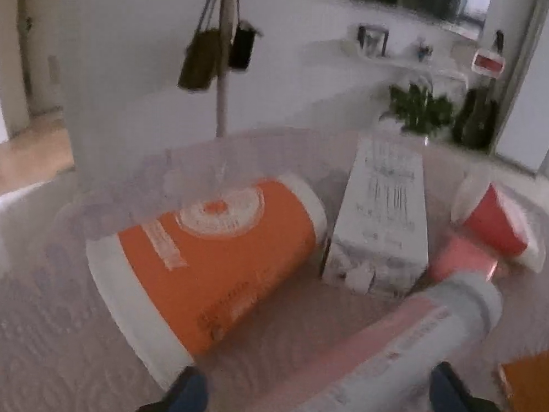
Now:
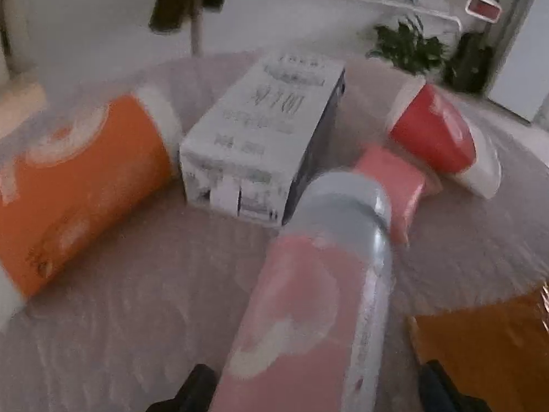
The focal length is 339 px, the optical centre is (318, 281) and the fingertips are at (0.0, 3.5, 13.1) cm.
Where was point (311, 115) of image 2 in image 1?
[420, 211]
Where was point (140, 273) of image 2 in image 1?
[290, 341]
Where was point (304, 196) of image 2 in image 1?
[436, 286]
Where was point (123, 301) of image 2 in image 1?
[280, 365]
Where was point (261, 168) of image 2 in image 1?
[399, 258]
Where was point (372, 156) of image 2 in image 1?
[458, 245]
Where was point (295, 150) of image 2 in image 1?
[422, 244]
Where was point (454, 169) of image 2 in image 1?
[514, 252]
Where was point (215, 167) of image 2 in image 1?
[359, 254]
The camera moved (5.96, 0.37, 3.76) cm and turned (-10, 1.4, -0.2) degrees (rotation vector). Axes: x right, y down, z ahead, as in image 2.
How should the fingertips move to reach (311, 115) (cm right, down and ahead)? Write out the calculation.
Match in image 1: (420, 211)
Lens distortion: significant, but it mostly cancels in the depth
With the camera's turn undone = (420, 211) rotated by (10, -1.4, 0.2) degrees = (417, 147)
Disparity in x = 417 - 311 = 106 px
Pixels from centre = 417 - 318 = 99 px
Depth = (focal length · move right - pixels from centre · move ahead) / disparity = (339 · 5.96 - 99 · 3.76) / 106 = (2020.44 - 372.24) / 106 = 1648.2 / 106 = 15.5 cm
Right of the camera ≈ -0.3 cm
Down from the camera ≈ -8.3 cm
From the fingertips = (right, down, depth) - fingertips = (-0.3, -8.3, 15.5) - (0.0, 3.5, 13.1) = (-0.3, -11.8, 2.4) cm
Between the fingers? no
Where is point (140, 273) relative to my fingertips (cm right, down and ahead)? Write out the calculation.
Match in image 1: (290, 341)
Lens distortion: too large to triangulate
Estimated depth ≈ 13.2 cm
Right of the camera ≈ -7.7 cm
Down from the camera ≈ -0.4 cm
From the fingertips = (right, down, depth) - fingertips = (-7.7, -0.4, 13.2) - (0.0, 3.5, 13.1) = (-7.7, -3.9, 0.1) cm
Between the fingers? no
